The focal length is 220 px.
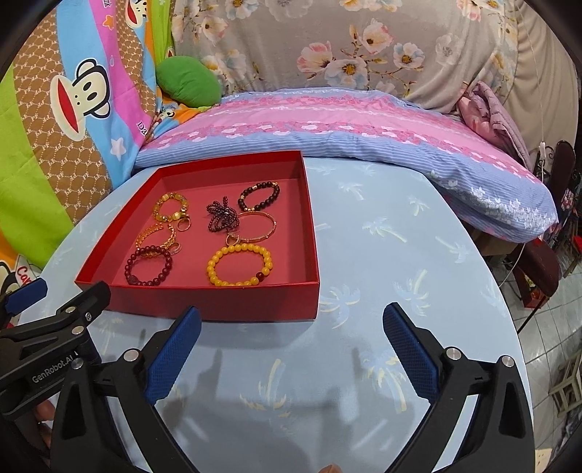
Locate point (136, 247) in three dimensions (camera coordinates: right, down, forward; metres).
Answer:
(-0.200, 0.003, 0.240)

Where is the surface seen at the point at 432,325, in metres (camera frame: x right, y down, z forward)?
(0.123, 0.071, 0.160)

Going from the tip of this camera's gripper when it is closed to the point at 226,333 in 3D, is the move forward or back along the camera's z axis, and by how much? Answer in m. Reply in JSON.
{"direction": "forward", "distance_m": 0.041}

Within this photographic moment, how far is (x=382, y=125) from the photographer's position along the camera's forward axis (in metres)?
0.518

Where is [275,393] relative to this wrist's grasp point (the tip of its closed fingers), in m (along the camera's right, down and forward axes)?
(-0.013, 0.069, 0.005)

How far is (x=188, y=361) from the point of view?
0.151 meters

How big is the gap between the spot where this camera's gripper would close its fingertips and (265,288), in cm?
2.4

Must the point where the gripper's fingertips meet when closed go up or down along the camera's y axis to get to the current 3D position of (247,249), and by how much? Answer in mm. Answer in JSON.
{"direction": "up", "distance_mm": 31}

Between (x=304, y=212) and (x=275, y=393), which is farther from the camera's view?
(x=304, y=212)

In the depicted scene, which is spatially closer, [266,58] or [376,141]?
[376,141]

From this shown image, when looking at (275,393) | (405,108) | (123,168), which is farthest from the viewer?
(405,108)

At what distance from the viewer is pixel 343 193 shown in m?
0.312

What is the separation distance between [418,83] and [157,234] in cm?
128.4

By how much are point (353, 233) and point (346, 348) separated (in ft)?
0.440

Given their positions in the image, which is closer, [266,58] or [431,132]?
[431,132]

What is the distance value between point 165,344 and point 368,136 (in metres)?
0.496

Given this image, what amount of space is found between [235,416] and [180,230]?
0.227 metres

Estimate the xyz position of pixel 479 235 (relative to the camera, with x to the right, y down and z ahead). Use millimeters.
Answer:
(515, -26, 459)

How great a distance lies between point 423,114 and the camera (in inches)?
30.49

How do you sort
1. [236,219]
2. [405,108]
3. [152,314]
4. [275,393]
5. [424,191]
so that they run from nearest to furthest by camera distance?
1. [275,393]
2. [152,314]
3. [236,219]
4. [424,191]
5. [405,108]

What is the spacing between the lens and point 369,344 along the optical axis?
0.157 metres

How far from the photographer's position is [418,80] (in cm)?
79.2

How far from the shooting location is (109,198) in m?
0.367

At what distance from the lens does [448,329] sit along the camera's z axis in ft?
0.508

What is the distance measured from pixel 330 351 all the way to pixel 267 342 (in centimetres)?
4.9

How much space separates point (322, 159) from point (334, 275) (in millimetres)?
273

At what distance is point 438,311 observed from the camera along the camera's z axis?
0.169 metres
